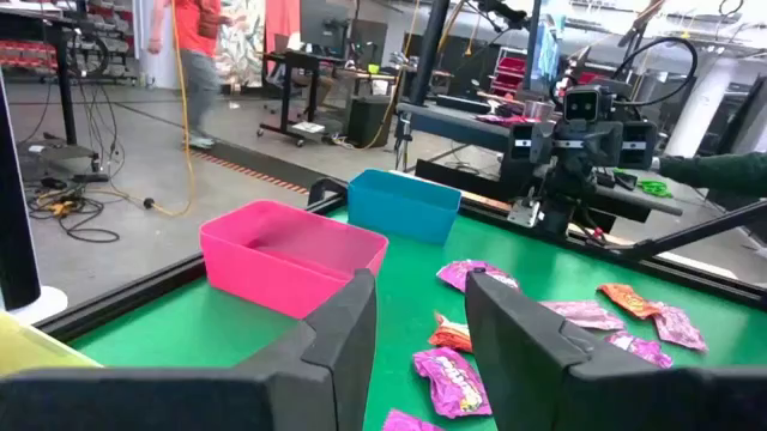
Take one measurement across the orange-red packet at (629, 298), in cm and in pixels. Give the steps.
Real size ≈ 7.0 cm
Edges: (609, 284), (651, 315)
Size in the image = sqrt((651 - 609)^2 + (315 - 284)^2) = 52 px
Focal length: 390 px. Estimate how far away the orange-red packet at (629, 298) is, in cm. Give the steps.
Depth = focal length * real size / size in the image = 390 * 7.0 / 52 = 52.5 cm
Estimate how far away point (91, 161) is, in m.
2.811
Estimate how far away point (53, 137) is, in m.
2.915
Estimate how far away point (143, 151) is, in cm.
330.7
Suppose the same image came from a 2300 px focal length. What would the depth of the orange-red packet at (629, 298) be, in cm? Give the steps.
Depth = focal length * real size / size in the image = 2300 * 7.0 / 52 = 309.6 cm
